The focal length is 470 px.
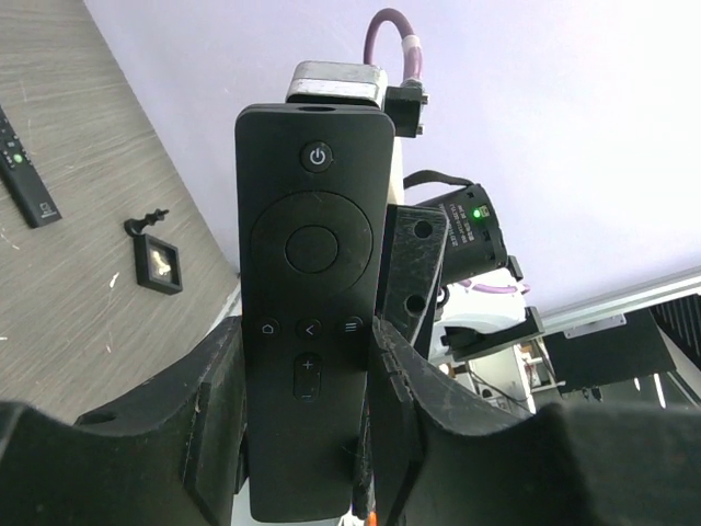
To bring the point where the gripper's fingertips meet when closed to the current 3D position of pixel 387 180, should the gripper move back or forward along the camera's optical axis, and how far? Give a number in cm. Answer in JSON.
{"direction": "back", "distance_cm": 3.3}

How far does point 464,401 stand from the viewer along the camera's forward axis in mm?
80

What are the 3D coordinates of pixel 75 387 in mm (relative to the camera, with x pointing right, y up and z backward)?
(-275, -124, -447)

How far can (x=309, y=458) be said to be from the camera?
0.154 meters

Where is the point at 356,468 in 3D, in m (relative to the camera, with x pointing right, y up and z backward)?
(0.002, -0.068, -0.156)

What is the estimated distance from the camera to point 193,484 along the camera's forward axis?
7.2 centimetres

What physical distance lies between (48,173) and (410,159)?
0.531 meters

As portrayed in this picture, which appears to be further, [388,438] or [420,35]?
[420,35]

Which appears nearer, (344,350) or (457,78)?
(344,350)

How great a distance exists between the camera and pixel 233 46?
2.391 ft

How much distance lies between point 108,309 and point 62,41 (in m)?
0.384

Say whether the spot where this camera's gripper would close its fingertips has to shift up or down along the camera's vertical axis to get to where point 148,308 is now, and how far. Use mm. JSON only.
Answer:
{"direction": "down", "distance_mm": 41}

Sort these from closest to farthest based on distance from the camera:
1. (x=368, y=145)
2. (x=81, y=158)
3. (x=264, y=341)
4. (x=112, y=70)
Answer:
1. (x=368, y=145)
2. (x=264, y=341)
3. (x=81, y=158)
4. (x=112, y=70)

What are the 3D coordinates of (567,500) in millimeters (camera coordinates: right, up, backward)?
(16, -17, -35)

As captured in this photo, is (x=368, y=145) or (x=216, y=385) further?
(x=368, y=145)

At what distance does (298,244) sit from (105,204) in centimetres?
55.7

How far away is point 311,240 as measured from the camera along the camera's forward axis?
0.392ft

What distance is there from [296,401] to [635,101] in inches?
31.57

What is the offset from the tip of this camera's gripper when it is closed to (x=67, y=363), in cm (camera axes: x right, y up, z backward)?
(-26.8, -8.2, -30.1)

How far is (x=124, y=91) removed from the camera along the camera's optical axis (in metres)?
0.712

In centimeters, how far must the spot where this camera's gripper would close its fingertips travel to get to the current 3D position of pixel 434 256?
7.8

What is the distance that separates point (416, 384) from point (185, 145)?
791mm

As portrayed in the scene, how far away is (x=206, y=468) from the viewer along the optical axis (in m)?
0.081

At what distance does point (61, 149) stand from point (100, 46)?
24.7 centimetres

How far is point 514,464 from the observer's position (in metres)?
0.043

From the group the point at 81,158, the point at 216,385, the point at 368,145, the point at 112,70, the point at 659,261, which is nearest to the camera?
the point at 216,385

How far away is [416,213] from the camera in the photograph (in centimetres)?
20.8
